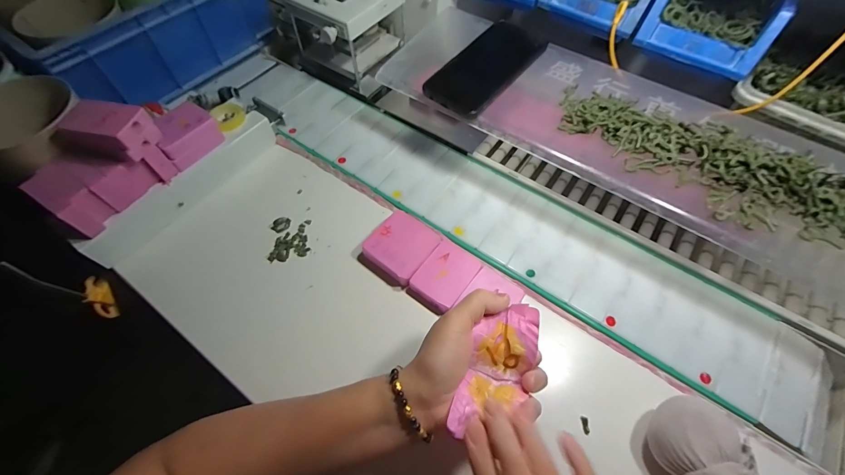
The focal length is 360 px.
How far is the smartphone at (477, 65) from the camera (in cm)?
43.4
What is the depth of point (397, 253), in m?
0.405
